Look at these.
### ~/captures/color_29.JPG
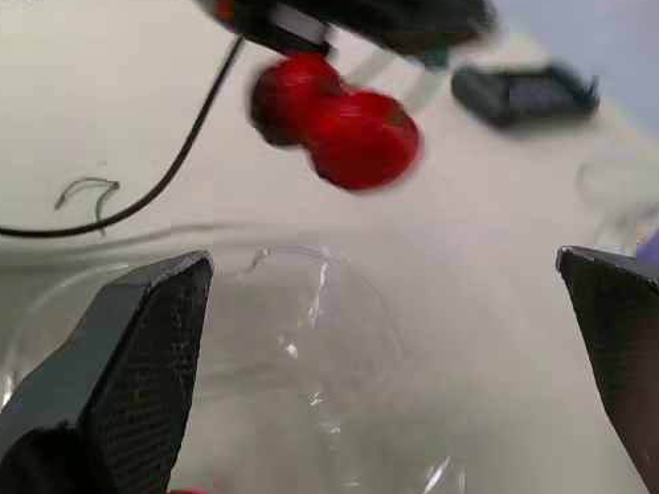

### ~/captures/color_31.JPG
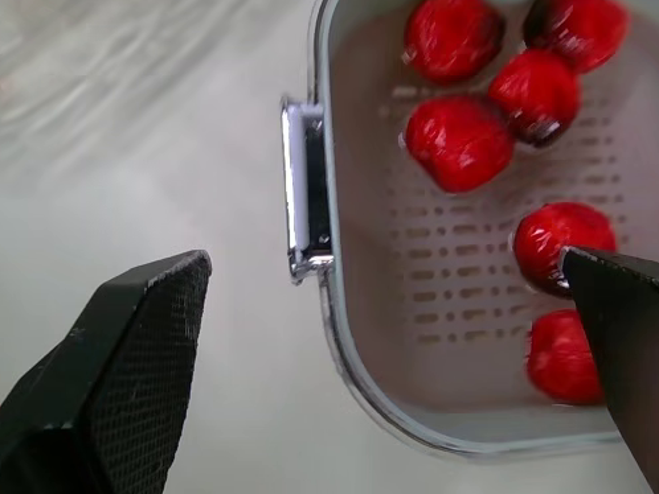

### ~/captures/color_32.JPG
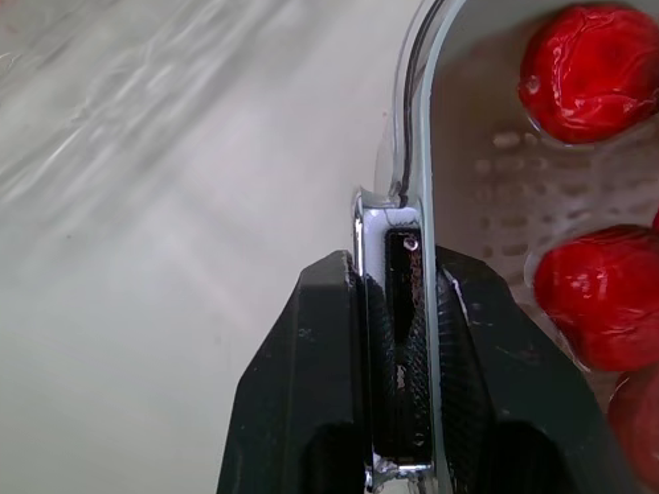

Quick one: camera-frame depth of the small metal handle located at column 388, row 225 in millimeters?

79 mm

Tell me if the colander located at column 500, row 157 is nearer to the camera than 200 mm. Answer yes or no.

yes

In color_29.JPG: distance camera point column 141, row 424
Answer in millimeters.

68 mm

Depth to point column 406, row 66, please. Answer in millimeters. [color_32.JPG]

83 mm

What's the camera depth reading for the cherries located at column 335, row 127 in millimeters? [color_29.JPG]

125 mm

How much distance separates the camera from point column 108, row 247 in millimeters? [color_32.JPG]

162 mm

